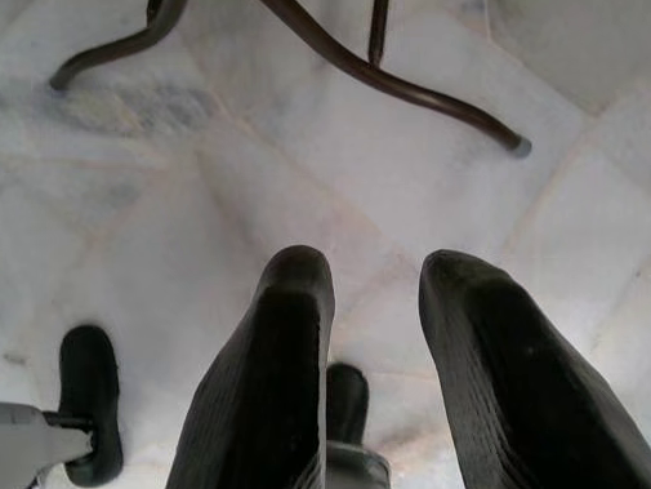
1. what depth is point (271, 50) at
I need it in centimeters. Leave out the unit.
71.7
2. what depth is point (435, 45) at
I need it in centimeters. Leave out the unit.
70.5
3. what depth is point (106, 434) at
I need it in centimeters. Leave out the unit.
64.8
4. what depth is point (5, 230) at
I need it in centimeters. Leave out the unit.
71.4
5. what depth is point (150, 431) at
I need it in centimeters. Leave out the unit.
66.5
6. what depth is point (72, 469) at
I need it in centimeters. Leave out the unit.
63.5
